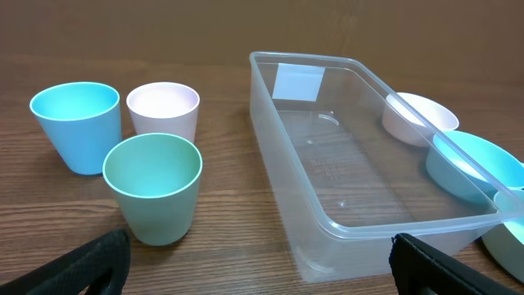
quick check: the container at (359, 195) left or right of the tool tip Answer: Right
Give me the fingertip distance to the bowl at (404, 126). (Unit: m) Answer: 0.31 meters
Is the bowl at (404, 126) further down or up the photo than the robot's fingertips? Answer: Up
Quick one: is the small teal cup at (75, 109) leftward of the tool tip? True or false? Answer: True
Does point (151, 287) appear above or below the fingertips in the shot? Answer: Below
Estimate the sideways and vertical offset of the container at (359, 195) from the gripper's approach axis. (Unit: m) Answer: Right 0.12 meters / down 0.13 meters
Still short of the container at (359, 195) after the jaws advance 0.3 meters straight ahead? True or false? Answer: False
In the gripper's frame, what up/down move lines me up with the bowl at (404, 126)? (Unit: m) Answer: Down 0.05 meters
